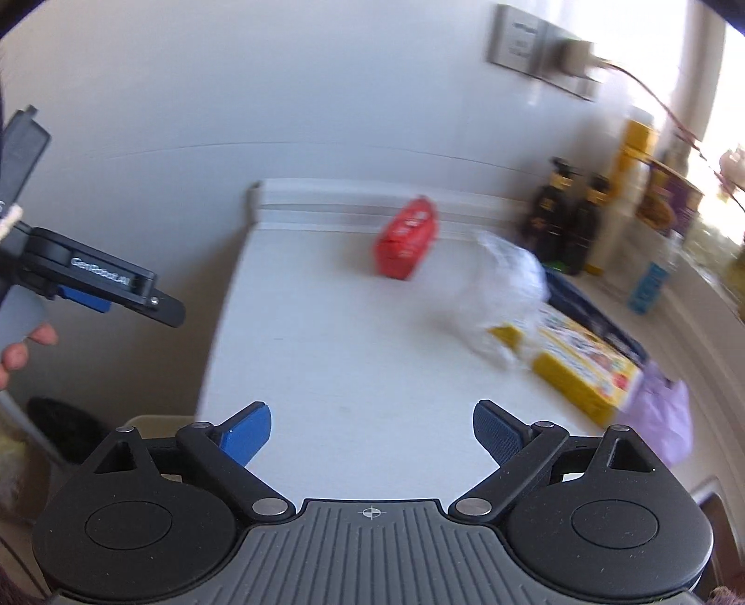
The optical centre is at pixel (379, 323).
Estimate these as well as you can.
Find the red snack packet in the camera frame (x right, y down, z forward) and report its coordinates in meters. (0.039, -0.097, 0.394)
